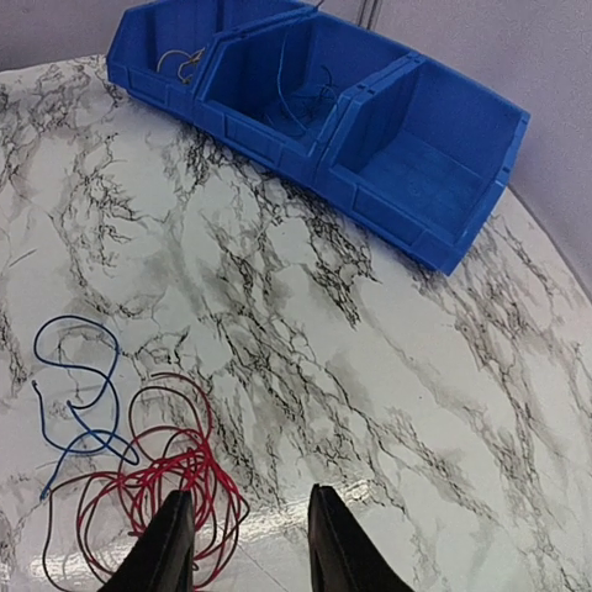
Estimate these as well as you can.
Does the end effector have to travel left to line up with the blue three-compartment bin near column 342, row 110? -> no
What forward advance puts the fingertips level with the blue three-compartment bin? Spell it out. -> twelve inches
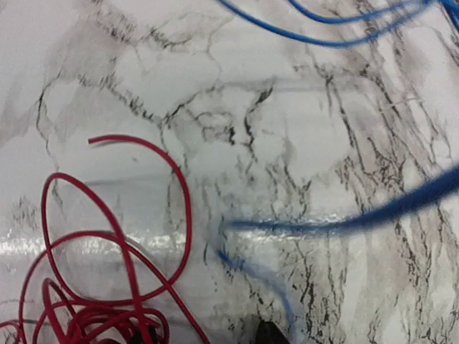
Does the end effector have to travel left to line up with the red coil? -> yes
